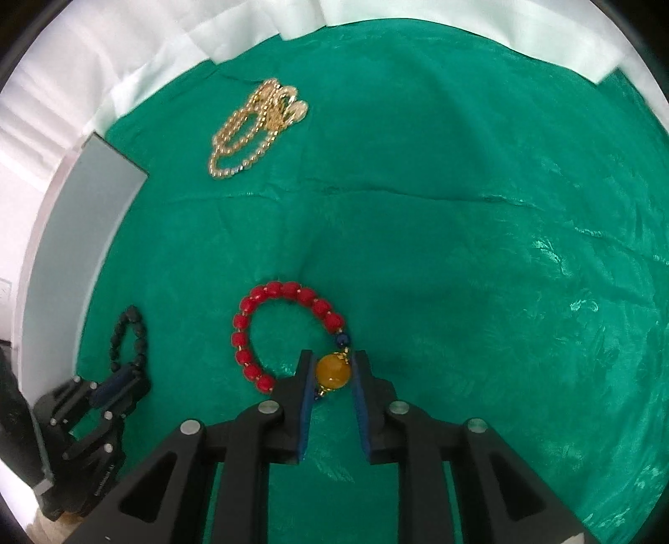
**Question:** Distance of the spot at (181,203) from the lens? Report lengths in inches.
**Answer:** 7.1 in

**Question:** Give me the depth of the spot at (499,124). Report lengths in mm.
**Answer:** 124 mm

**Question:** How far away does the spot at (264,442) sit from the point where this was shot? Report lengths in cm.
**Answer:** 6.3 cm

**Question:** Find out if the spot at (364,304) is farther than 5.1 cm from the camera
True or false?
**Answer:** true

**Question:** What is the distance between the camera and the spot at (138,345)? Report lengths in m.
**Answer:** 0.155 m

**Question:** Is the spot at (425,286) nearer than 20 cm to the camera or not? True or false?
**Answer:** true

